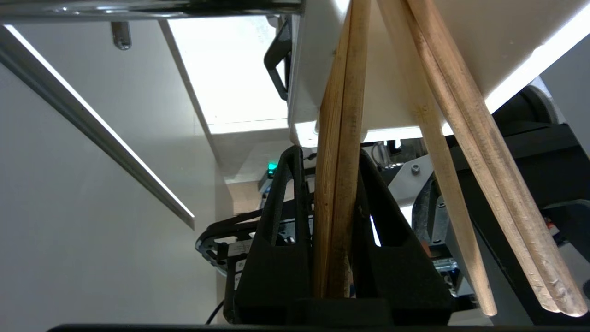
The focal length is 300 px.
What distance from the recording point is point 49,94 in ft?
0.926

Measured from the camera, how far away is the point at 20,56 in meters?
0.251

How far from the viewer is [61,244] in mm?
274

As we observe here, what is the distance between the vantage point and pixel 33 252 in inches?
9.44

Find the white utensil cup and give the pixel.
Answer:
(461, 41)

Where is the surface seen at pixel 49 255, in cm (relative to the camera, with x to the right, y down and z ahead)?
(-21.6, 7.5, 25.7)

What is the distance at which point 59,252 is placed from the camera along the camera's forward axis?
271 mm

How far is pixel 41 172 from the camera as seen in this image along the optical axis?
0.260 meters

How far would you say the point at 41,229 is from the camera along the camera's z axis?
25.1 centimetres

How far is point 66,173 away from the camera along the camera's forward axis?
29.4cm

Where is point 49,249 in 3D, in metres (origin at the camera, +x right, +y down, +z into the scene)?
(-0.216, 0.071, 0.257)
